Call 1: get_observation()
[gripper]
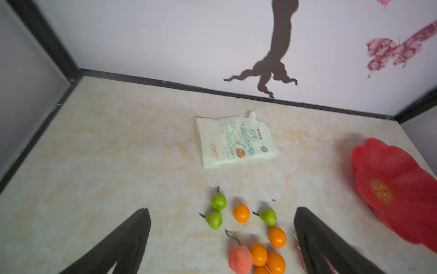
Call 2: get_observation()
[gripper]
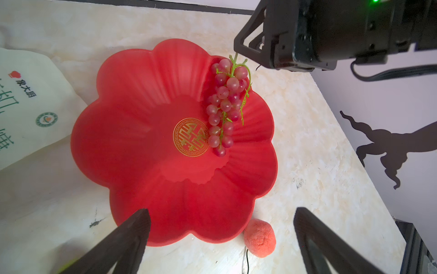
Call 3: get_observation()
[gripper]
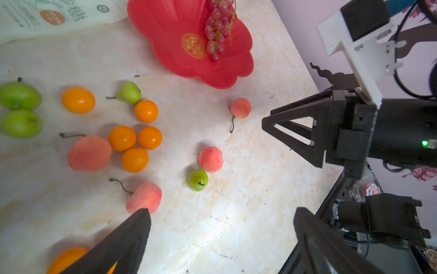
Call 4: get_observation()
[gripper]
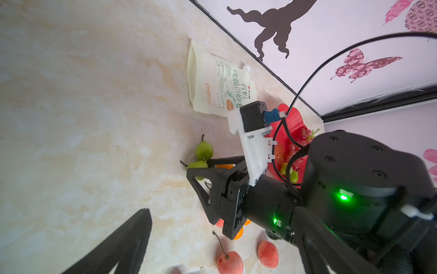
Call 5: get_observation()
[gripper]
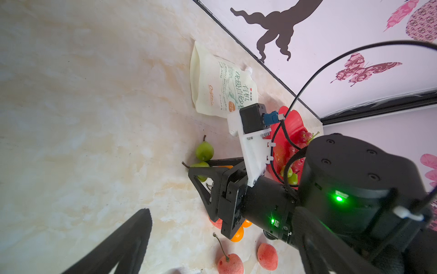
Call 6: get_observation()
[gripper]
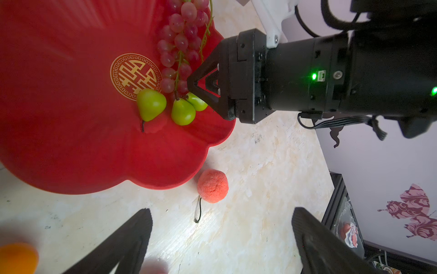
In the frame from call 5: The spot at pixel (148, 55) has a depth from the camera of 25 centimeters.
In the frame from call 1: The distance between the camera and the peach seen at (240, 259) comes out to 26 centimeters.
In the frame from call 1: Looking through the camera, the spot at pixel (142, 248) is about 9 centimeters away.
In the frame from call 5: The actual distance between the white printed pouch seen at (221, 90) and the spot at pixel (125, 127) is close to 20 centimeters.
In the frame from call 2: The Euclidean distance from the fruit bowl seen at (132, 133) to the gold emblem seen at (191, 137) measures 8 centimeters.
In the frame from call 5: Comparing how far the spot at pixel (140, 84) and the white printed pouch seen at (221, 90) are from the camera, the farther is the white printed pouch seen at (221, 90).
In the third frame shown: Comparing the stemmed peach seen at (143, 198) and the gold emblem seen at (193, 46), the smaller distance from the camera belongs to the stemmed peach.
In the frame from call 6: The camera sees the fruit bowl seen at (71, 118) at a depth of 14 centimeters.
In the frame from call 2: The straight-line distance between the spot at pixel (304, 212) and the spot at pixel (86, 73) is 28 centimeters.
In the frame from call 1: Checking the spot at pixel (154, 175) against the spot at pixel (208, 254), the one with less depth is the spot at pixel (208, 254).
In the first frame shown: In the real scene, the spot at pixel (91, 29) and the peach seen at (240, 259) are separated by 59 centimeters, point to point.
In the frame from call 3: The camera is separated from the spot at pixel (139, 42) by 28 centimeters.
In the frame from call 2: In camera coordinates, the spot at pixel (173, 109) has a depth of 24 centimeters.
